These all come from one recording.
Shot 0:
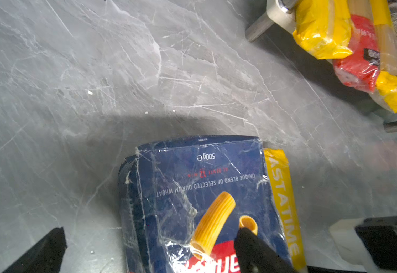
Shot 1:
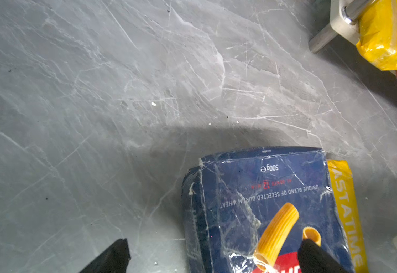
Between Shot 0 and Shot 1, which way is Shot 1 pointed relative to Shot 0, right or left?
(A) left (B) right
(A) left
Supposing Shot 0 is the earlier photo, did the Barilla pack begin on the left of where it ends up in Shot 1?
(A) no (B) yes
(B) yes
